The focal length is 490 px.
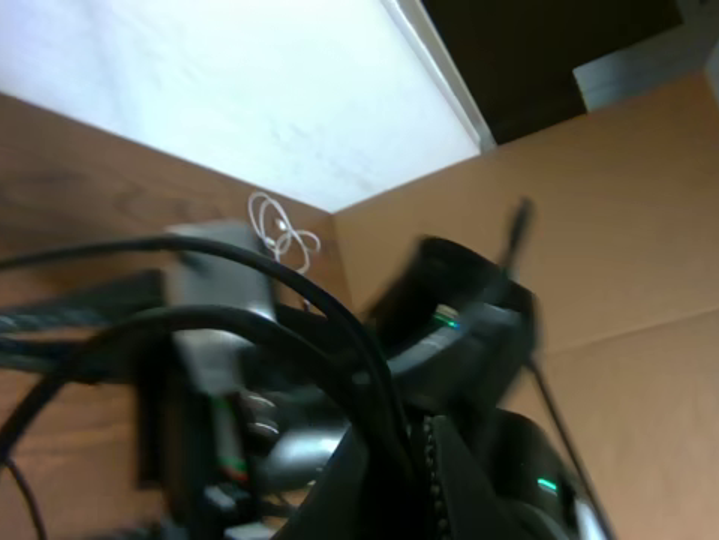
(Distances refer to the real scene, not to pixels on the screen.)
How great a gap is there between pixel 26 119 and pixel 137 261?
0.572 ft

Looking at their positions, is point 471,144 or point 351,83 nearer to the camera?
point 351,83

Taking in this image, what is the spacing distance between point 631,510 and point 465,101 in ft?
2.453

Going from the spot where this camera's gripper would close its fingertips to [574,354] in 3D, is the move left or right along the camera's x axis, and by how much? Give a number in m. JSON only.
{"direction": "right", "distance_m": 0.383}

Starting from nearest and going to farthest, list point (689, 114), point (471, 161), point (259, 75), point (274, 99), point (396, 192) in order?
1. point (259, 75)
2. point (274, 99)
3. point (689, 114)
4. point (471, 161)
5. point (396, 192)

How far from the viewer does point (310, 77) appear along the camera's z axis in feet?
1.930

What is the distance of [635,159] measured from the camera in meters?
0.824

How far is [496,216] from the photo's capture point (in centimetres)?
93.4

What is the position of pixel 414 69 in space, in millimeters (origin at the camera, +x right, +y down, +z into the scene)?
(72, -260, 627)

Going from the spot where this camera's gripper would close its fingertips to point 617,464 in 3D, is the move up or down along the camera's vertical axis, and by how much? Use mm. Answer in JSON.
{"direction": "down", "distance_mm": 305}

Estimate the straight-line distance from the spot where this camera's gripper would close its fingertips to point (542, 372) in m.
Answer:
0.865

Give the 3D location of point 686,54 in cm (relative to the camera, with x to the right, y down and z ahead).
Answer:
(57.3, -37.8, 79.7)

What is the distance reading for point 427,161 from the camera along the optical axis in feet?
3.083

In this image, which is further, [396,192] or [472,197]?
[396,192]

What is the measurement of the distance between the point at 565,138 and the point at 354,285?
0.521 meters

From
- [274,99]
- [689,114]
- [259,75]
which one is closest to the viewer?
[259,75]

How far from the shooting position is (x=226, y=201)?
2.523ft

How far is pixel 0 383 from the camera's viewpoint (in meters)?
0.417

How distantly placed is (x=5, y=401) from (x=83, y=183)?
23.6 centimetres

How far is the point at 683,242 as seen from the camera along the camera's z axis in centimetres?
78.4

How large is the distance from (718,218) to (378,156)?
1.936 feet

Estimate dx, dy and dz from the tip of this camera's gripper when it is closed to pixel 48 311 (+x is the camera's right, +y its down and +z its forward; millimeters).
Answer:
(-121, -19, 93)

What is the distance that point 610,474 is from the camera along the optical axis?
2.660 feet

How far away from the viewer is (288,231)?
2.963 feet

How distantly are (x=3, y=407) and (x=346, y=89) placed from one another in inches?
19.15

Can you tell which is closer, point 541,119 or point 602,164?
point 602,164

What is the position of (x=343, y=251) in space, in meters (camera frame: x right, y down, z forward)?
(-0.032, -0.042, 1.083)
